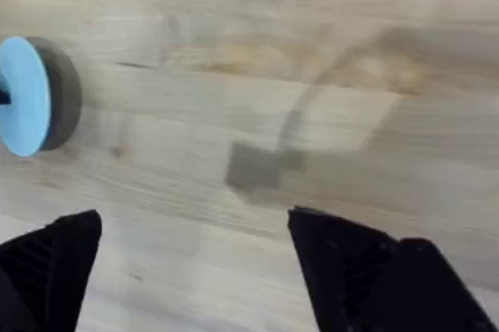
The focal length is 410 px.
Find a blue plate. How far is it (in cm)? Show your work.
Pixel: (22, 119)
Endpoints: (19, 37), (23, 156)
Span in pixels = √((23 − 19)² + (156 − 37)²) = 119 px
Real span ≈ 11.4 cm
Distance = focal length × real span / span in pixels = 410 × 11.4 / 119 = 39.3 cm
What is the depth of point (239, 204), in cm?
37.1
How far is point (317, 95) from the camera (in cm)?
33.0
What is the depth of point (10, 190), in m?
0.463
